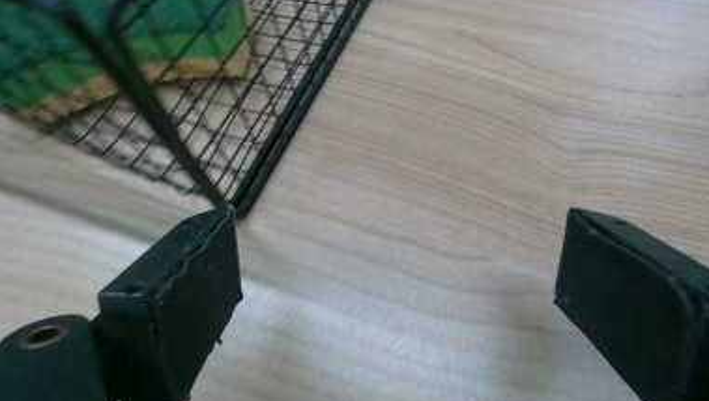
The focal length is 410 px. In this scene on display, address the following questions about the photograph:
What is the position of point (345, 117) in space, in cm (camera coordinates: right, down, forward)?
(-0.3, -3.1, 15.2)

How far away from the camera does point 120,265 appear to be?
13.1 centimetres

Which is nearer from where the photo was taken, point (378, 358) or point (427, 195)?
point (378, 358)

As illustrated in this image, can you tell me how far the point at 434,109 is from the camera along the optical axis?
15.0 cm

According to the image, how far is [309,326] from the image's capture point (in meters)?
0.116

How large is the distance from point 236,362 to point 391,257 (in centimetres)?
5.3

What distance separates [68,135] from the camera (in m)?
0.159

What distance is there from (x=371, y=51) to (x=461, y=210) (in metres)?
0.080

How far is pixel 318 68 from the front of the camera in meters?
0.165

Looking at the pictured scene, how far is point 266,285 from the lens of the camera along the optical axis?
12.3 cm

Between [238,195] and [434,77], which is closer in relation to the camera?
[238,195]

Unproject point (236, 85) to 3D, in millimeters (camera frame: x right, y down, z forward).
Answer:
(-47, -46, 164)

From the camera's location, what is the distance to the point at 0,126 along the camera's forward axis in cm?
16.6

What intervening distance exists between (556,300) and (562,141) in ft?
0.191

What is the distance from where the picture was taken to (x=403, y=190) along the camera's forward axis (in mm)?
135

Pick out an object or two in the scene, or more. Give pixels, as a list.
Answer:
- green sponge (182, 38)

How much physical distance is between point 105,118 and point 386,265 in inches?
4.81
